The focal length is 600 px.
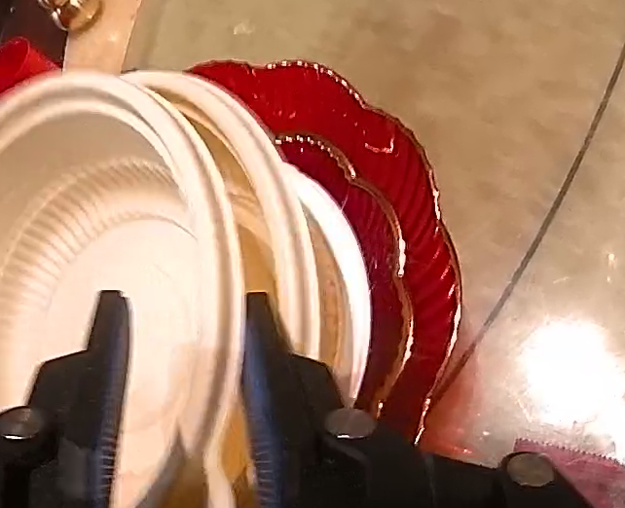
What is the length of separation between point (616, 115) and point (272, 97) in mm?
147

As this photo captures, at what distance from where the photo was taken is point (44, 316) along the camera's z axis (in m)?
0.191

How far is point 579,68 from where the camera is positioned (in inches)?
9.52

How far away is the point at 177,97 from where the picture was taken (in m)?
0.150

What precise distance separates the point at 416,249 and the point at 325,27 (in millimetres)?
183

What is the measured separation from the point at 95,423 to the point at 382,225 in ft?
0.377

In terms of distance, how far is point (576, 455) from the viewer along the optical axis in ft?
0.633

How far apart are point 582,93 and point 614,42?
0.032 m

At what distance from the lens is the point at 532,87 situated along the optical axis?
0.249 meters

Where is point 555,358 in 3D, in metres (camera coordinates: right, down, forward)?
(0.092, 0.040, 0.210)

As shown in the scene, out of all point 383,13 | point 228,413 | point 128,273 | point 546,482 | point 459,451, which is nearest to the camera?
point 546,482

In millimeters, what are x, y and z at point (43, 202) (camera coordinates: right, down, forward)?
(-88, -16, 184)

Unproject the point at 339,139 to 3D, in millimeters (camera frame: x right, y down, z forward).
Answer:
(9, -37, 195)

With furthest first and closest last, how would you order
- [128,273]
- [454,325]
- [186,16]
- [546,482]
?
[186,16]
[128,273]
[454,325]
[546,482]

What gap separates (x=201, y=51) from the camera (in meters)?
0.341

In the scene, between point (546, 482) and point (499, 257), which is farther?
point (499, 257)

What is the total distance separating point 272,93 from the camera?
0.687 feet

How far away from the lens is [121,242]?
0.184m

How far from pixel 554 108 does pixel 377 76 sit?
9.0cm

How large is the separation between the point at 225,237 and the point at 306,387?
3.7 cm

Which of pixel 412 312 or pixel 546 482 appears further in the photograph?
pixel 412 312

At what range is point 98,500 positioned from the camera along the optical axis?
7.3cm

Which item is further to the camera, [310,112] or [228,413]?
[310,112]
